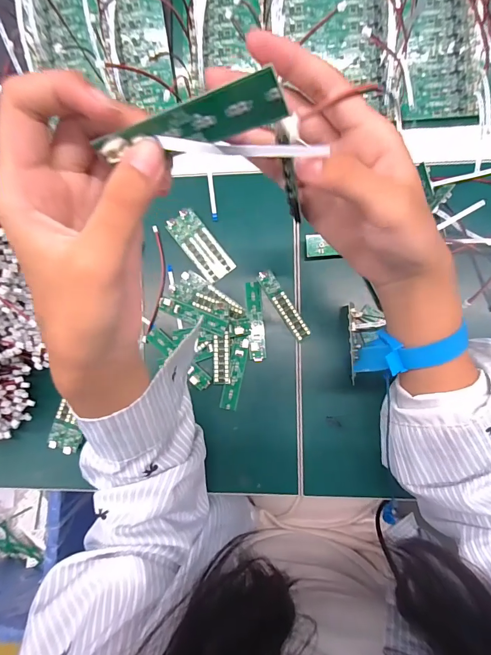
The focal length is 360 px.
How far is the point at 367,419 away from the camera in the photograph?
367 millimetres

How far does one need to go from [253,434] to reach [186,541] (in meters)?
0.12

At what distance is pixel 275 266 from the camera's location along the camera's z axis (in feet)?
1.29

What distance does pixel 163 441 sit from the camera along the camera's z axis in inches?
10.73

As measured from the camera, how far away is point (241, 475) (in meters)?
0.38

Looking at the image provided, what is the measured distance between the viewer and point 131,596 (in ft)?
0.77

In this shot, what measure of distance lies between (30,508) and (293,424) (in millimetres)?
583

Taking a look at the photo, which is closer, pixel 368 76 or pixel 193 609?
pixel 193 609

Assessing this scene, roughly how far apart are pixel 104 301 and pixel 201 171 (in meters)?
0.28

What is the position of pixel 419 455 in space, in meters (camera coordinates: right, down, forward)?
(0.140, 0.103, 0.291)

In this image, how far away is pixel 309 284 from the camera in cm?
39.2

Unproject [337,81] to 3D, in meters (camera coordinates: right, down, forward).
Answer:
(0.044, -0.118, 0.174)

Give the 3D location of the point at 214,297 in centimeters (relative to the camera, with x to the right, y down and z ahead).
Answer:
(-3.4, -3.2, 39.1)

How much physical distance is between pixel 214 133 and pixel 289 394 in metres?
0.29

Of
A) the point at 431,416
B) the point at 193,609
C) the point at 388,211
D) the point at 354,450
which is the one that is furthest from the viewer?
the point at 354,450

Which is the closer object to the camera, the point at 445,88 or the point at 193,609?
the point at 193,609

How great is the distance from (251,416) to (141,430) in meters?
0.16

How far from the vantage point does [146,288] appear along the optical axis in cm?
40.4

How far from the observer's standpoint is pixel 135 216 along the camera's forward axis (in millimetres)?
146

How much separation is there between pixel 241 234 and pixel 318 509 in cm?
36.9

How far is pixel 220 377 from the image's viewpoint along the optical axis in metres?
0.38

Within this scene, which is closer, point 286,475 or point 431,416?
point 431,416

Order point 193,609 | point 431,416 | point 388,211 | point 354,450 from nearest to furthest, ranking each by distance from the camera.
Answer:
point 388,211 → point 193,609 → point 431,416 → point 354,450
